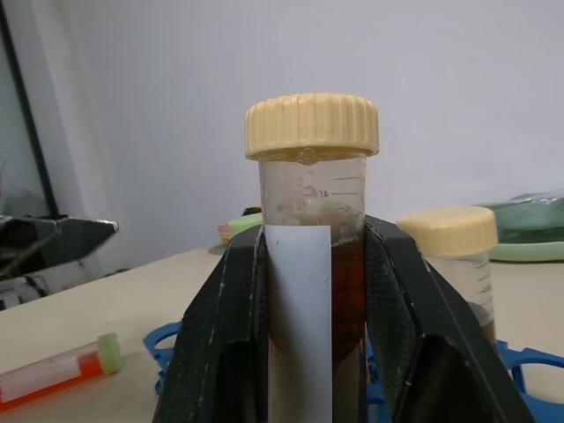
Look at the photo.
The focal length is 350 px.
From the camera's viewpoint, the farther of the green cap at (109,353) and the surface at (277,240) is the green cap at (109,353).
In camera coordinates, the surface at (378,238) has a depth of 7.7 cm.
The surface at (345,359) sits 7.8 cm from the camera.
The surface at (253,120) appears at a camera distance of 7.9 cm.
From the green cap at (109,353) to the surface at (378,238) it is 30.6 cm.
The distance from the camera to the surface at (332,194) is 7.6 cm.
